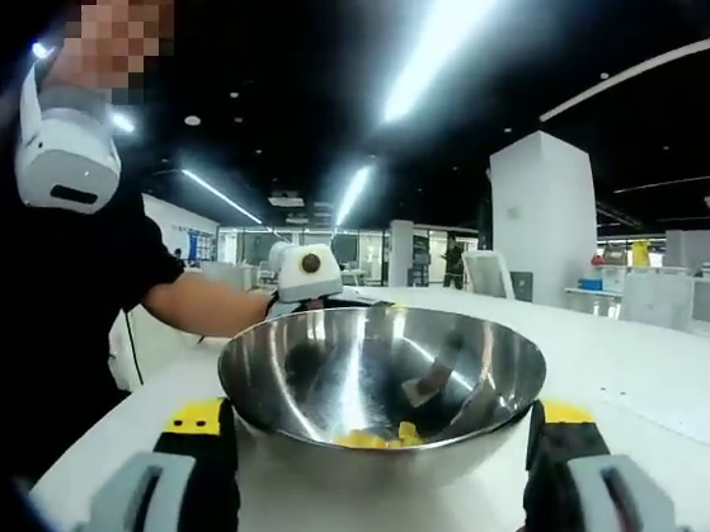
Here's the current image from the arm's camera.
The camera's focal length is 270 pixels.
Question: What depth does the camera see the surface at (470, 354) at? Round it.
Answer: 18 cm

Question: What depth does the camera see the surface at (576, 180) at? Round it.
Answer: 233 cm

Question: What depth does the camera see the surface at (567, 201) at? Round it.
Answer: 230 cm

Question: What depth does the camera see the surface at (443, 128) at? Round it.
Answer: 300 cm

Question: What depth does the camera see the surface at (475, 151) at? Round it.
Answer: 343 cm

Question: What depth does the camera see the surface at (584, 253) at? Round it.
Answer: 232 cm

